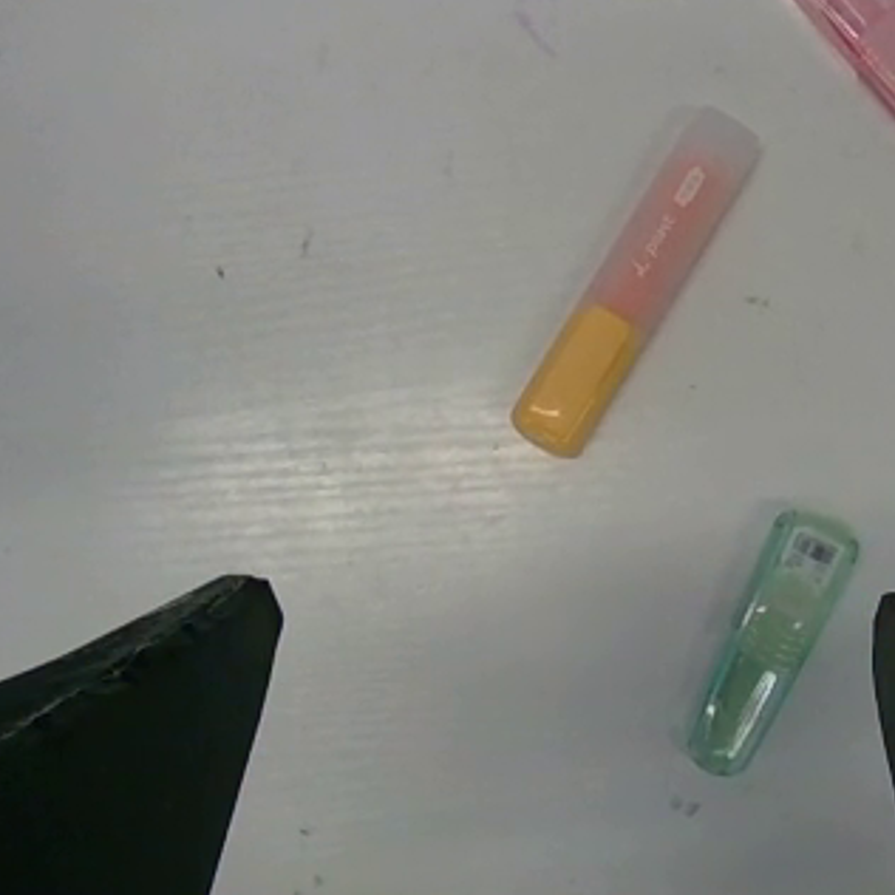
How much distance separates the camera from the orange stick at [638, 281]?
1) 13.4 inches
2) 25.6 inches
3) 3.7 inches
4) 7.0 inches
1) 13.4 inches
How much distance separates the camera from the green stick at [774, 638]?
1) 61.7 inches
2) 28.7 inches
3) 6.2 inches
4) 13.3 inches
4) 13.3 inches
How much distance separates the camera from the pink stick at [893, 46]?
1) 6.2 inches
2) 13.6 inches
2) 13.6 inches
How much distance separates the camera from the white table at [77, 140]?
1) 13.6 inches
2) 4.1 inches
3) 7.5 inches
1) 13.6 inches
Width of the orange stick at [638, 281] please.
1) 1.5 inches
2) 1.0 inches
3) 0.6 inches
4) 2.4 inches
2) 1.0 inches
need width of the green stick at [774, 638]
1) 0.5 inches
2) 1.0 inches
2) 1.0 inches
